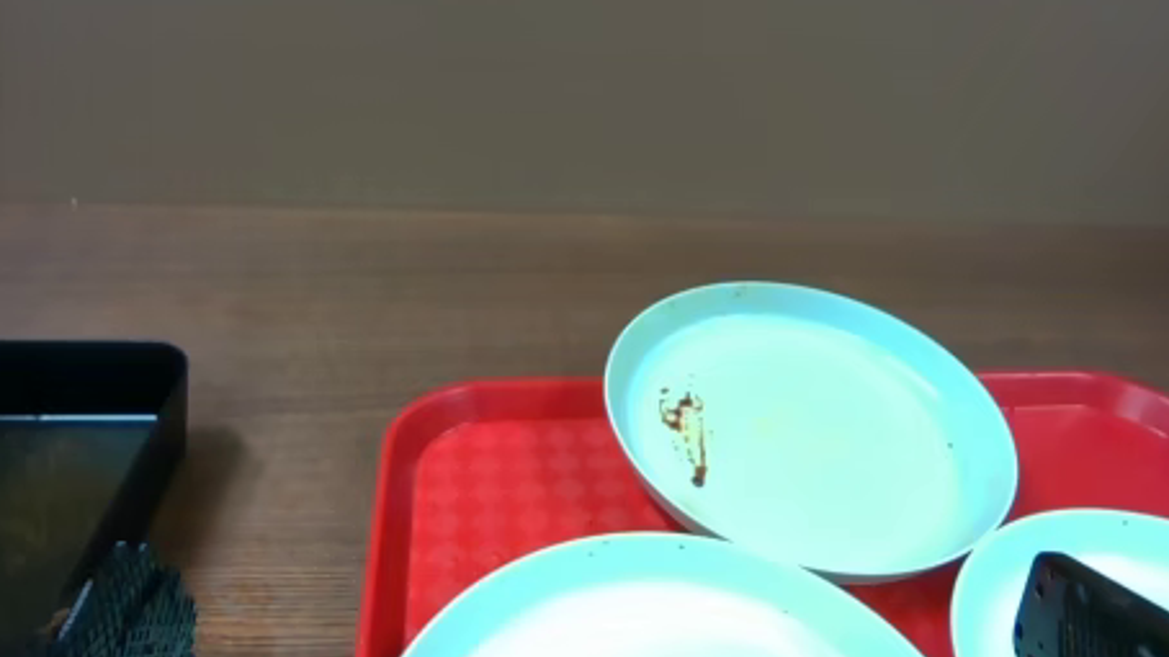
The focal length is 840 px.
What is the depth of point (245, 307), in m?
0.474
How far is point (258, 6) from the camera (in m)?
0.526
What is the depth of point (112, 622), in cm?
8.1
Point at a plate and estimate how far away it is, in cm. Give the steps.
Position in the image: (812, 431)
Edge pixels: (612, 357), (1009, 499)
Apparent size = √((1009 - 612)² + (499 - 357)²) = 422 px
Actual size ≈ 18.1 cm
Distance = focal length × actual size / apparent size = 840 × 18.1 / 422 = 36.0 cm
